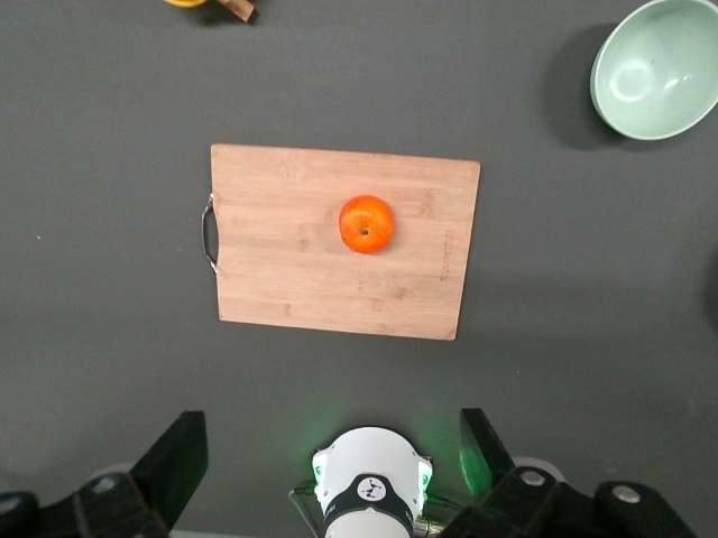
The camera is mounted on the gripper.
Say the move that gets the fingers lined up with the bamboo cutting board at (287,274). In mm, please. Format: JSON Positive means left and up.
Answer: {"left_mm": 90, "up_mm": 25}
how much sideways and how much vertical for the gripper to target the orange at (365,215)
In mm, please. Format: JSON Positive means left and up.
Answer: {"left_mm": -13, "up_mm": 99}
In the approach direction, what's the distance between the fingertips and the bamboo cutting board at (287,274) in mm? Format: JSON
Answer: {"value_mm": 419}
